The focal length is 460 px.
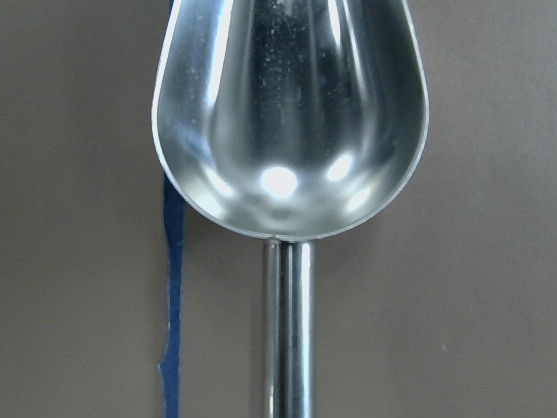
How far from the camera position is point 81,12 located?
0.206m

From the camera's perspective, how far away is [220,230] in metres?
0.210

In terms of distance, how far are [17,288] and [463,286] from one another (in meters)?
0.203

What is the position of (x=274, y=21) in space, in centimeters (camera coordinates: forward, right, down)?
(19.8, -0.2, -8.1)

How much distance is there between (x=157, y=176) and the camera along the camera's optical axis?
0.208m

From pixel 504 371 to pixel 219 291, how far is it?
0.132 meters

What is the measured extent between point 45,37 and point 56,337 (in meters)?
0.138

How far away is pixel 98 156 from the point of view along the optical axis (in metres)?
0.208

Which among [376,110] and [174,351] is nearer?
[376,110]

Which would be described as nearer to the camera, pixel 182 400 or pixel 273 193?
pixel 273 193

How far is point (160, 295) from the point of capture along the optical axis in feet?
0.689

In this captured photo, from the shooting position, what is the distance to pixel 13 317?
0.212m

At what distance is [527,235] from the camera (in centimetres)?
20.8

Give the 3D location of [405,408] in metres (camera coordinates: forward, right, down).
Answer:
(0.211, 0.057, 0.089)

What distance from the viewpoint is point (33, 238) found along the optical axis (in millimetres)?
210

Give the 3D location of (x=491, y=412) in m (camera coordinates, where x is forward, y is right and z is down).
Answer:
(0.210, 0.095, 0.091)

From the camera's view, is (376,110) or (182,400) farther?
(182,400)

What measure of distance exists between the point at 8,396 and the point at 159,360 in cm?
7.3

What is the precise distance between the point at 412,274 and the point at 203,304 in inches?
3.73

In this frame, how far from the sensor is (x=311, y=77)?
19.5 centimetres

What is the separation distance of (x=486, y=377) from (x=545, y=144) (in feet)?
0.349
